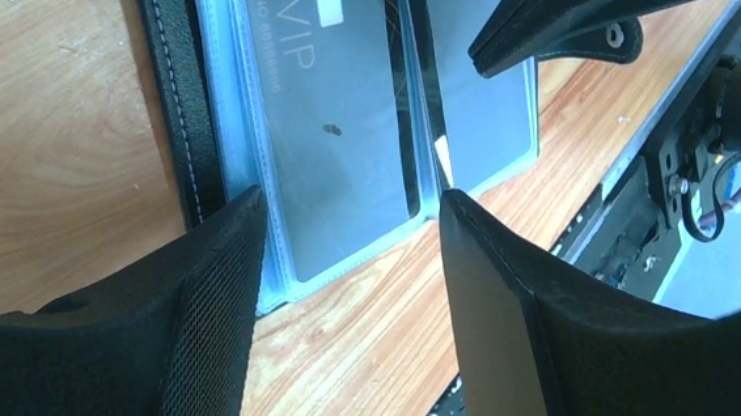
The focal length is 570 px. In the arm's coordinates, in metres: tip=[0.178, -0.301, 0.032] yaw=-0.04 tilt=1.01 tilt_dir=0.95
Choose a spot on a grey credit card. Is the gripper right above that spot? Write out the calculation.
Grey credit card: at (321, 8)
Spot straight below the gripper: (318, 185)
Gap right in the picture ≈ -0.001 m
Gap up in the picture ≈ 0.050 m
Picture right, in the arm's axes = (cos(yaw), sin(yaw)) = (cos(-0.04), sin(-0.04)) = (0.999, -0.040)
Picture up, in the arm's axes = (-sin(yaw), cos(yaw)) = (0.040, 0.999)
Move = gap right × picture right + gap up × picture up = -0.001 × (0.999, -0.040) + 0.050 × (0.040, 0.999) = (0.001, 0.050) m
Target = tip + move = (0.178, -0.301) + (0.001, 0.050) = (0.179, -0.251) m
Distance to move = √(0.001² + 0.050²) = 0.050 m
Lined up (within 0.02 m)? 0.050 ≥ 0.02, so no
